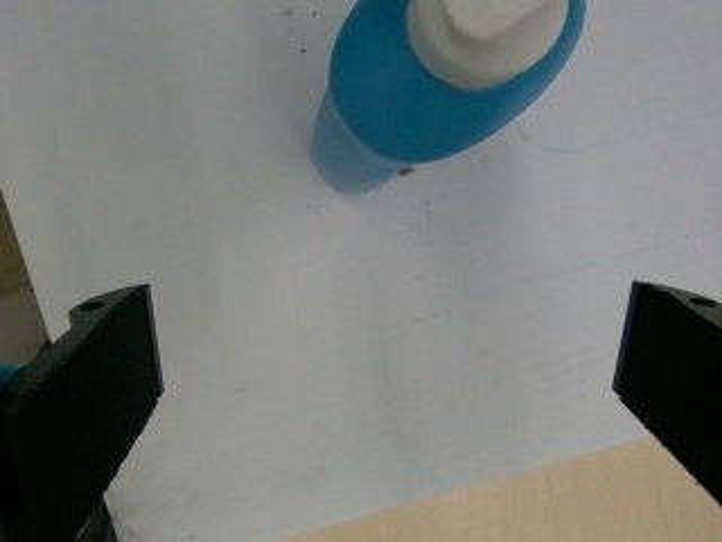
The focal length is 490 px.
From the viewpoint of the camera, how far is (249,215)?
0.28m

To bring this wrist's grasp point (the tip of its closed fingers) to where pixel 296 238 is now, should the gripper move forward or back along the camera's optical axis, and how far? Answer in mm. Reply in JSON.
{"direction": "forward", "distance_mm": 176}

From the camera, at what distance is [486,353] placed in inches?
12.24

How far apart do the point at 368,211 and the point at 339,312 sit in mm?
63

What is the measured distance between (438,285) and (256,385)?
0.13m

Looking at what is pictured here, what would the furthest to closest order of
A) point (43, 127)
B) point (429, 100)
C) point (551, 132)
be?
point (551, 132), point (43, 127), point (429, 100)

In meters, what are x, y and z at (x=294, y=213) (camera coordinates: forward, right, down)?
(0.287, -0.040, -0.034)

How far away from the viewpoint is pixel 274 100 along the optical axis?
0.28 m

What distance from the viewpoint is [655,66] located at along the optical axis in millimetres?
305

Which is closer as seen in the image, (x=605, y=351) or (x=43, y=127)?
(x=43, y=127)

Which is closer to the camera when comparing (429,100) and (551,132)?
(429,100)

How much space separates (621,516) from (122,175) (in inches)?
15.11

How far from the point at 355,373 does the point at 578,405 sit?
0.15 metres

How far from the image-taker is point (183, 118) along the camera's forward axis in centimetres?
27.4

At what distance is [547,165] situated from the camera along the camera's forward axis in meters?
0.30

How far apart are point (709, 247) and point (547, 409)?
5.72 inches

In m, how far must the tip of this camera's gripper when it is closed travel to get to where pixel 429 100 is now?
0.05

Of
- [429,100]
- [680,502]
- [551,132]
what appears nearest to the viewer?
[429,100]

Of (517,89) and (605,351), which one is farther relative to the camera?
(605,351)

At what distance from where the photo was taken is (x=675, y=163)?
0.31m

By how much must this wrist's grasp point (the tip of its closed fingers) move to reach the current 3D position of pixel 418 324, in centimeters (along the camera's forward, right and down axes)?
(19.1, 3.2, 2.6)

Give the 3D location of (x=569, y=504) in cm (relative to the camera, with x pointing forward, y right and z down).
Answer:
(32.9, 13.7, 15.4)

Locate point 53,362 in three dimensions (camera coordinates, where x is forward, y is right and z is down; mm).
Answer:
(66, -43, 13)

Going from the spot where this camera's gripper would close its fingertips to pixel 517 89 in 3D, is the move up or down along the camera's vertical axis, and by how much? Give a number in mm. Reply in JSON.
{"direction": "up", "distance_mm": 51}

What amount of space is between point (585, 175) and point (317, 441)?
232mm

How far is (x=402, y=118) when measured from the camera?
0.406 feet

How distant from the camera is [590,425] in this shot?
0.32 meters
